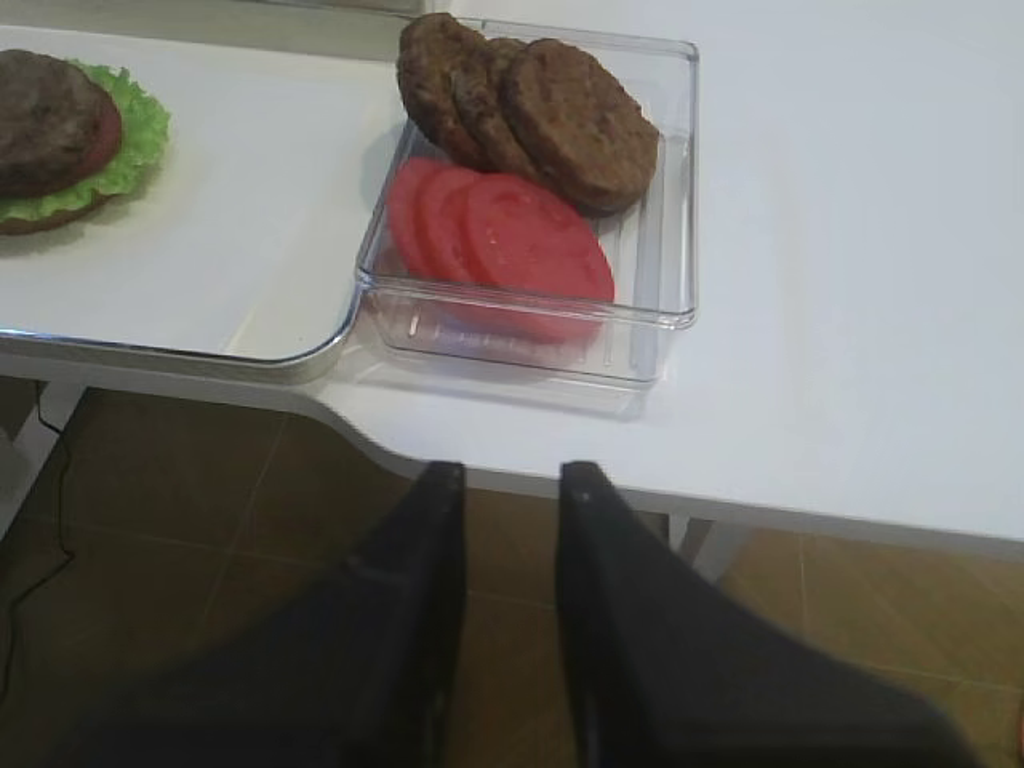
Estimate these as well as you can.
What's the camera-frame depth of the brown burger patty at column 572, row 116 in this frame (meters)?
0.376 metres.

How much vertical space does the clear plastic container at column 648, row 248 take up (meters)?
0.052 metres.

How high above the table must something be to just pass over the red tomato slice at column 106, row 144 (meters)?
0.031 metres.

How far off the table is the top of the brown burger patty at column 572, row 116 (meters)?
0.059 metres.

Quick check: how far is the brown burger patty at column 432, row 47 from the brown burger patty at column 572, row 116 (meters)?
0.072 metres.

